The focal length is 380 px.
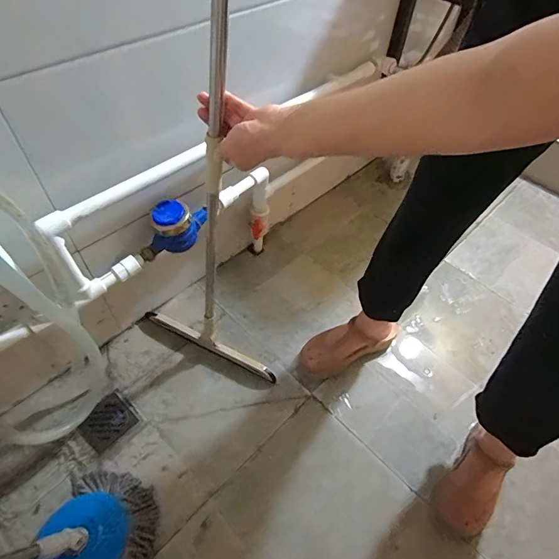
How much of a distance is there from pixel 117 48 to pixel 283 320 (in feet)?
2.171

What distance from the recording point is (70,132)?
574mm

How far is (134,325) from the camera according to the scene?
0.928 meters

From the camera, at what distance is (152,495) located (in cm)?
72.1

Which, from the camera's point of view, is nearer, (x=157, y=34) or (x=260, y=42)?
(x=157, y=34)

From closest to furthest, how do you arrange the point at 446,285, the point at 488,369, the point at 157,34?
the point at 157,34
the point at 488,369
the point at 446,285

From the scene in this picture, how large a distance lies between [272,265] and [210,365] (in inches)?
13.45

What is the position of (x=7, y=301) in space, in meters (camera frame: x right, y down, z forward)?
(-0.459, 0.038, 0.640)

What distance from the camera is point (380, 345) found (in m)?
0.921

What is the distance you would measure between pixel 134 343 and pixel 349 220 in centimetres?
72.4

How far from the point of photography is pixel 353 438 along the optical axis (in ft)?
2.667

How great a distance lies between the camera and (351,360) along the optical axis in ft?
2.927

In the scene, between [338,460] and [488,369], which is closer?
[338,460]

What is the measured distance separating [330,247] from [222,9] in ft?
2.614

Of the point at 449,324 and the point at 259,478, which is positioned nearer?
the point at 259,478

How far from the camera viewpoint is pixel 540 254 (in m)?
1.113

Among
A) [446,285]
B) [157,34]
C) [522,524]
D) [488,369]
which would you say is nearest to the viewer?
[157,34]

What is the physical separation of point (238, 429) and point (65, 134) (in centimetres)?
63.7

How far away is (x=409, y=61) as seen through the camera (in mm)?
1234

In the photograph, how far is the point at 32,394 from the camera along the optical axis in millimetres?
819

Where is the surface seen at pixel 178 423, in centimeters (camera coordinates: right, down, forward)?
(-21.6, 30.8, 81.3)

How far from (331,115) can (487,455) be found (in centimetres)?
72.2

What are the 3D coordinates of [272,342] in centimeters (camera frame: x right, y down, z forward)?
(-1.8, 15.6, 93.3)
